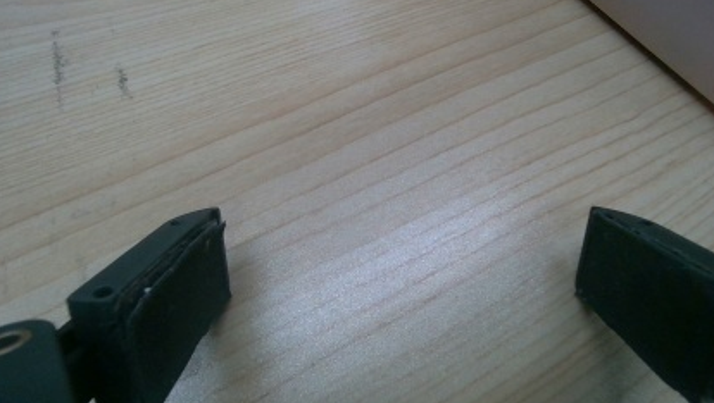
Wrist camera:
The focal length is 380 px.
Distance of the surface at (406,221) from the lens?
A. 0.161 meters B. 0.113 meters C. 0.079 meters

B.

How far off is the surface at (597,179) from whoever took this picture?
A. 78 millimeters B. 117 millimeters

B.

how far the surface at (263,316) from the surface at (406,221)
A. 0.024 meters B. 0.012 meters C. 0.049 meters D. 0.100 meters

C.

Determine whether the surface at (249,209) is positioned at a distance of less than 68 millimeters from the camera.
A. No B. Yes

A.

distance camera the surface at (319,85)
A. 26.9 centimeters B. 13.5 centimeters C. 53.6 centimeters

B.

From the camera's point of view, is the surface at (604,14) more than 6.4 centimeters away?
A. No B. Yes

B.

